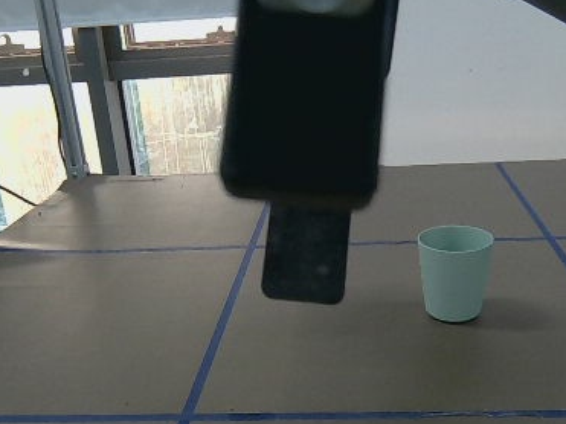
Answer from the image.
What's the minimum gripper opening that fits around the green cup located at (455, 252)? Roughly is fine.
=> approximately 66 mm
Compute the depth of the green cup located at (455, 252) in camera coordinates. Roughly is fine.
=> approximately 703 mm
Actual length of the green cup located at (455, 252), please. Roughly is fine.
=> approximately 105 mm
